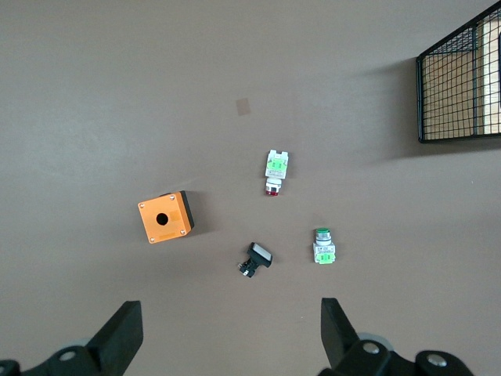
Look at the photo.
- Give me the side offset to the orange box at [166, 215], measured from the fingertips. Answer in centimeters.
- 14.3 cm to the left
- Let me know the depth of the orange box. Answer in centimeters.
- 53.3 cm
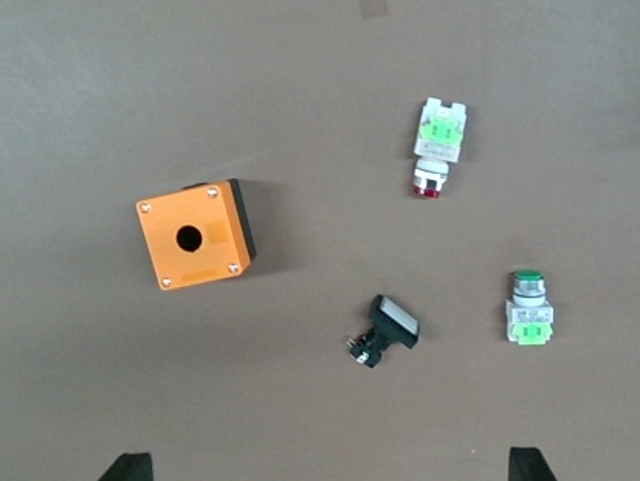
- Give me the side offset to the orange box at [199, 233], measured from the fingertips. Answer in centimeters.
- 13.5 cm to the left
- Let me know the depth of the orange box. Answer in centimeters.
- 49.8 cm
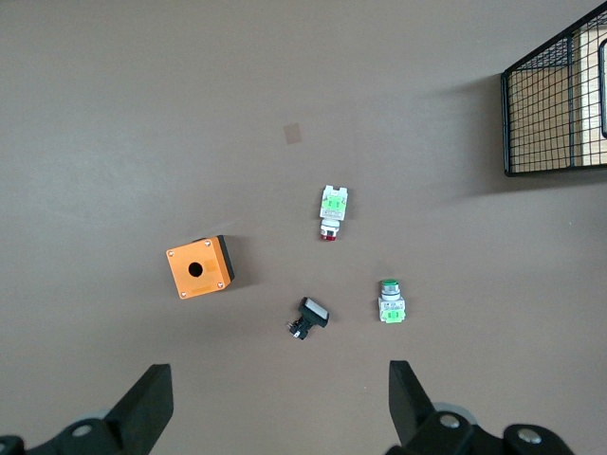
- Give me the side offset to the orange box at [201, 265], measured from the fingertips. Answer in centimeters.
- 14.6 cm to the left
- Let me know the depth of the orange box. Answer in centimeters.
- 54.5 cm
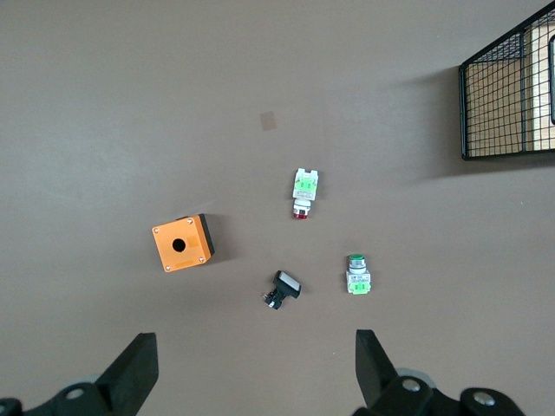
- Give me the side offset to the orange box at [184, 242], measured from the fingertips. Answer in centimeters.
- 14.5 cm to the left
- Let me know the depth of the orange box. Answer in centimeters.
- 54.0 cm
